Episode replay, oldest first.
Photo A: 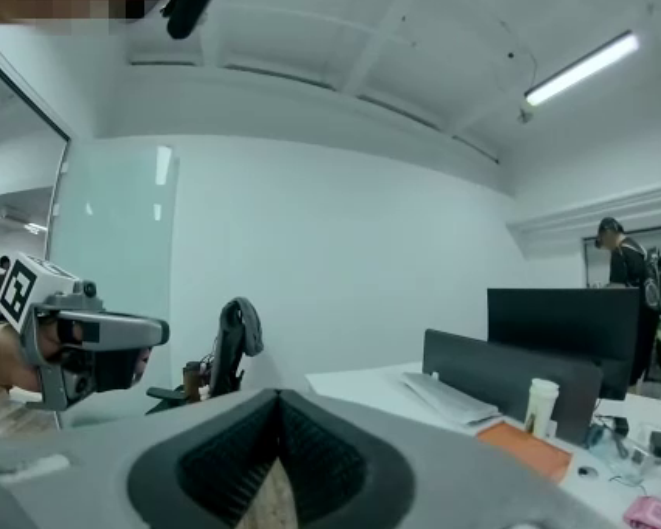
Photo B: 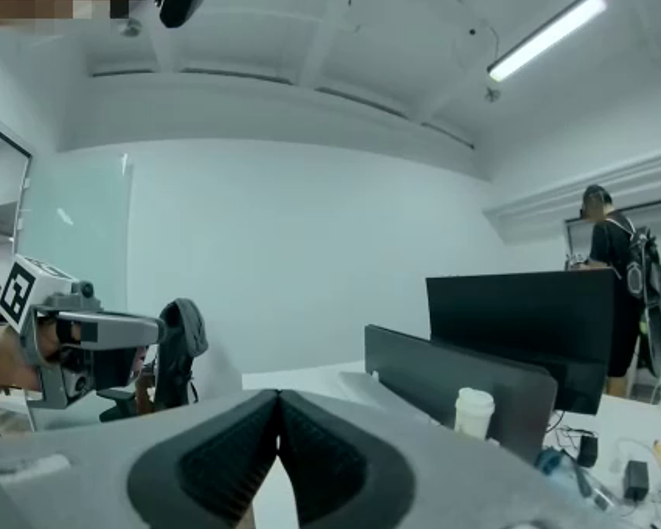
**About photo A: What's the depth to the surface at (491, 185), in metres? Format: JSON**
{"value_m": 3.46}

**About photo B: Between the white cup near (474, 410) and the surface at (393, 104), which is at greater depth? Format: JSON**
{"value": "surface at (393, 104)"}

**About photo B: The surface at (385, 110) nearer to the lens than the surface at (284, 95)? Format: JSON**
{"value": false}

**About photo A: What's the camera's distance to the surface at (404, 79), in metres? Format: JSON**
{"value_m": 2.47}

